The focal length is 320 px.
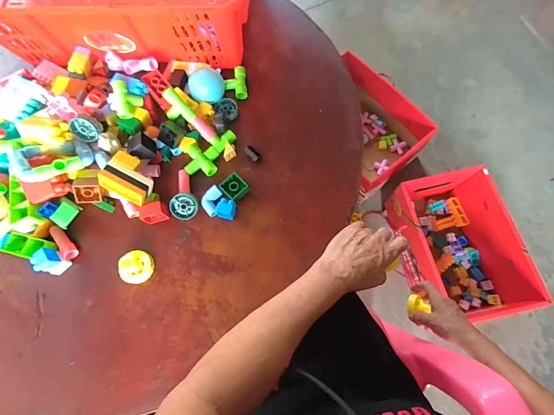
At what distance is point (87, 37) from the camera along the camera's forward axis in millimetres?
499

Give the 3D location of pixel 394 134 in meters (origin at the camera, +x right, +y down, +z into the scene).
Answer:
(0.417, -0.263, 1.106)

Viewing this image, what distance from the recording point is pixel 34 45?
53.5 cm

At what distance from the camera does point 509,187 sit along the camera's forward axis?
1049 mm

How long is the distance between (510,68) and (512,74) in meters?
0.035

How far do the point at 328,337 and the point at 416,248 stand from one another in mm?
464

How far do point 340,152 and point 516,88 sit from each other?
113.4 centimetres

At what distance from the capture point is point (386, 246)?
1.375 feet

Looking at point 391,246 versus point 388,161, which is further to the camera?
point 388,161

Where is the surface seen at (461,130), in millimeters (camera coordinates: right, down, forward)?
(682, -285, 1145)

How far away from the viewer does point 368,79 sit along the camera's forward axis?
1027 millimetres

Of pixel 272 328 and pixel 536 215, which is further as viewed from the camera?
pixel 536 215

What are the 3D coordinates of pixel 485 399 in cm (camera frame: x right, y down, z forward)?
(23.7, 21.9, 36.9)

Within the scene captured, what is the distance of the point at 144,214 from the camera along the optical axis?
0.456m

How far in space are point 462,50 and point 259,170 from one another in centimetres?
128.1

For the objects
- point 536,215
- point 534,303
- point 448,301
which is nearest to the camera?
point 448,301

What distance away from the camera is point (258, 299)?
0.438 m

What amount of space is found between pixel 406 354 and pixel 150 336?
1.319ft

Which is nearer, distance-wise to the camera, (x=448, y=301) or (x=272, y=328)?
(x=272, y=328)

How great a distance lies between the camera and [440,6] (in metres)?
1.367

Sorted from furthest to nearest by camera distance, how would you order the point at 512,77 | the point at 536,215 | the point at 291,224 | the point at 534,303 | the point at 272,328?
the point at 512,77, the point at 536,215, the point at 534,303, the point at 291,224, the point at 272,328

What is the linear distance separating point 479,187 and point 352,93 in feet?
1.910

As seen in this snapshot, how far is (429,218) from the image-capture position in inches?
38.67
